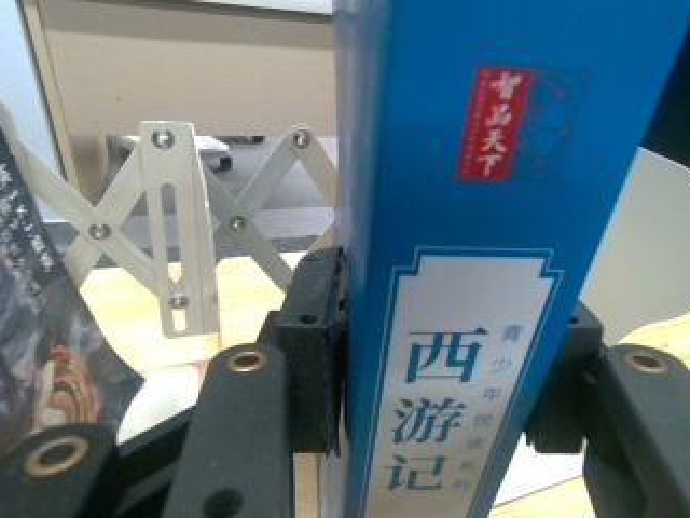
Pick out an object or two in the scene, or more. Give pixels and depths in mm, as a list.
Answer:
- blue book (492, 216): 57 mm

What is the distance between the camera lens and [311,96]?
1430 mm

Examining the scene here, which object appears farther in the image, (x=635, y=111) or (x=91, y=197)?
(x=91, y=197)

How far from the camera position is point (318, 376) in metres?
0.078

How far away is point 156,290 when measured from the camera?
0.883 feet

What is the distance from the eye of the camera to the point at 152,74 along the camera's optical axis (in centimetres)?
128.1

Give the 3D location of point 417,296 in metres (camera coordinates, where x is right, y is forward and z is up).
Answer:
(0.010, 0.064, -0.005)

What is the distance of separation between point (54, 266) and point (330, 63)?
4.255 ft

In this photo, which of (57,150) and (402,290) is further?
(57,150)

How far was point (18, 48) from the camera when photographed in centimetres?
115.4

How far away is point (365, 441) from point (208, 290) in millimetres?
209

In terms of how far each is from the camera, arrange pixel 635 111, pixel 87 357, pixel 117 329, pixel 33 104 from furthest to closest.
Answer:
pixel 33 104 > pixel 117 329 > pixel 87 357 > pixel 635 111

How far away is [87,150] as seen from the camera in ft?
4.989

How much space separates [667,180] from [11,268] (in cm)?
28.5

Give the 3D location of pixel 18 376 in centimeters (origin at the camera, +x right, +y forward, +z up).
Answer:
(-12.6, 18.6, -4.6)

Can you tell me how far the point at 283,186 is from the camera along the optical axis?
76.48 inches

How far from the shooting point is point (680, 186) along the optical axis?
0.667 ft

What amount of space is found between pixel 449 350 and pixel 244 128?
1468mm
